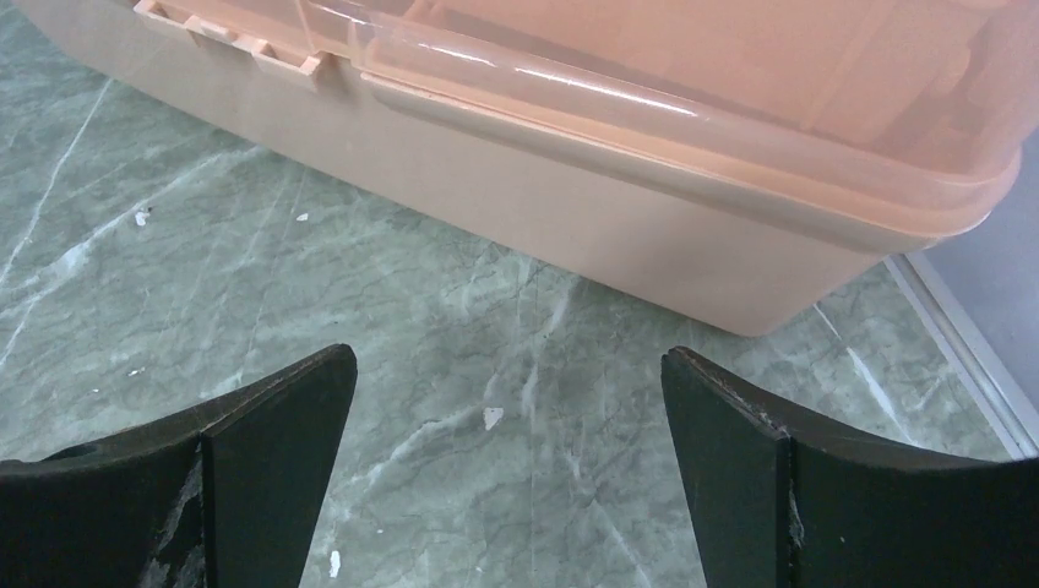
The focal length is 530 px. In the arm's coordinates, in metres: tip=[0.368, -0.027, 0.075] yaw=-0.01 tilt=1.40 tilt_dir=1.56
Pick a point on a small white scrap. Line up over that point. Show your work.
Small white scrap: pixel (491, 413)
Going straight down, the gripper lands at: (514, 427)
Offset right in the image ≈ -0.009 m
Offset up in the image ≈ 0.005 m
Image right, in the arm's axes = (cos(yaw), sin(yaw)) = (cos(-0.01), sin(-0.01)) = (1.000, -0.010)
Image up, in the arm's axes = (-sin(yaw), cos(yaw)) = (0.010, 1.000)
Move = offset right * image right + offset up * image up = -0.009 * (1.000, -0.010) + 0.005 * (0.010, 1.000) = (-0.009, 0.005) m
Goal = tip + move = (0.368, -0.027) + (-0.009, 0.005) = (0.359, -0.022) m
Distance to move = sqrt((-0.009)^2 + 0.005^2) = 0.010 m
Lined up before moving (within 0.02 m)? 0.010 < 0.02, so yes
